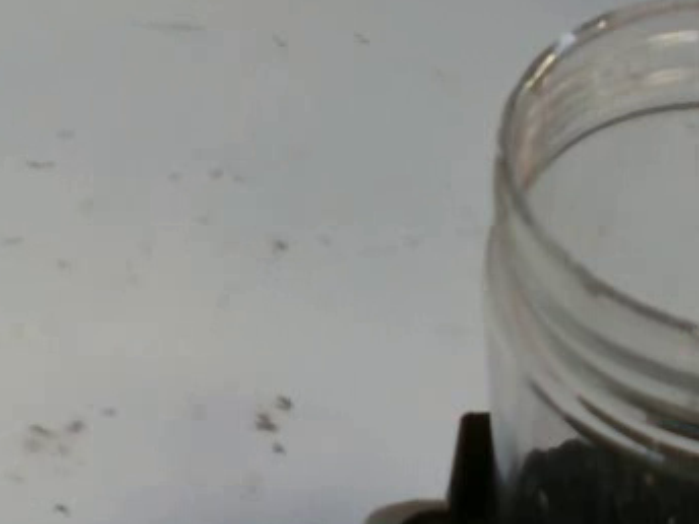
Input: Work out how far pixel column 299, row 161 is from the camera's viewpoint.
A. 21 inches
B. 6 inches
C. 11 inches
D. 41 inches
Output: A
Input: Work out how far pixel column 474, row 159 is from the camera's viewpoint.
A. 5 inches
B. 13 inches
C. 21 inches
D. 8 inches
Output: C
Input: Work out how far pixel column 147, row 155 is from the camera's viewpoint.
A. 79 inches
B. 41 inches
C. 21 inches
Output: C
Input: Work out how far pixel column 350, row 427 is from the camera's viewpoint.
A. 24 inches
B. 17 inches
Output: B
